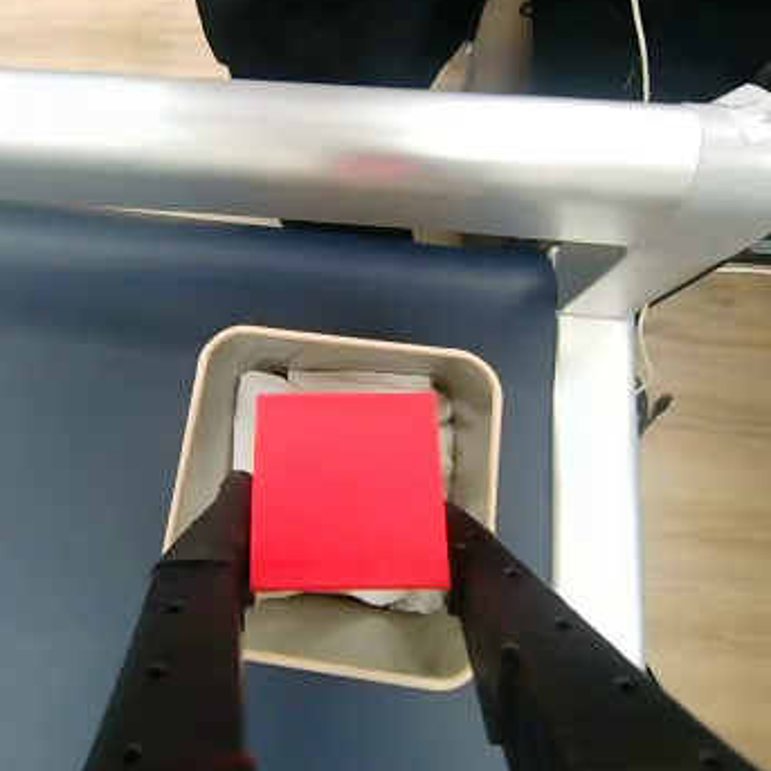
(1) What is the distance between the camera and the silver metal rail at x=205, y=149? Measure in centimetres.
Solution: 13.9 centimetres.
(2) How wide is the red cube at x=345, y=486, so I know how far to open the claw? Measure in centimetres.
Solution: 3.8 centimetres.
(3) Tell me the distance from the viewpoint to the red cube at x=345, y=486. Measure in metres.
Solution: 0.112 metres.
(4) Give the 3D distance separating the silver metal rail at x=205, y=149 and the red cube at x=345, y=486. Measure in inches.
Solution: 3.5 inches.
